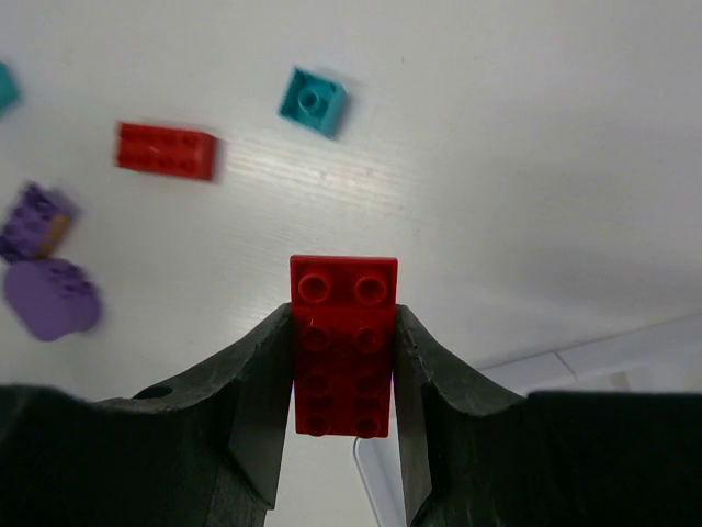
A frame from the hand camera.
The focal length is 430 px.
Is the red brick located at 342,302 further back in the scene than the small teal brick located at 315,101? no
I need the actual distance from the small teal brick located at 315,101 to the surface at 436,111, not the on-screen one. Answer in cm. 7.5 centimeters
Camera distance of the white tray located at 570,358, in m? 0.256 meters
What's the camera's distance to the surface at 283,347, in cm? 11.7 centimeters
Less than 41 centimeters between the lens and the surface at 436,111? yes
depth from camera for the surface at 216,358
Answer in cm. 9.5 centimeters
